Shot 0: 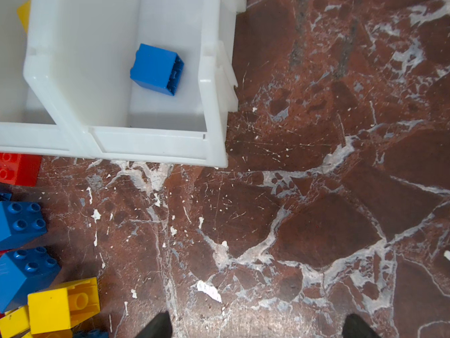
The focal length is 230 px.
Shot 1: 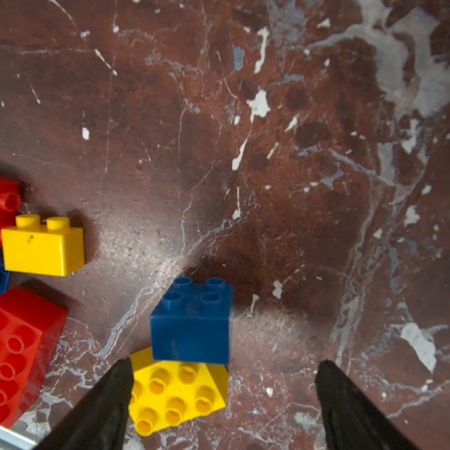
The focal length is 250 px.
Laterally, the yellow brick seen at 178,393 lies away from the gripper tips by 2 cm to the left.
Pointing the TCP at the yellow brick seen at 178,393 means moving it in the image down.
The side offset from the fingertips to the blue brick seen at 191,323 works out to 1 cm to the left.
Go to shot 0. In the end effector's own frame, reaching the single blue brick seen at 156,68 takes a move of 8 cm to the left, 9 cm up and 17 cm forward.
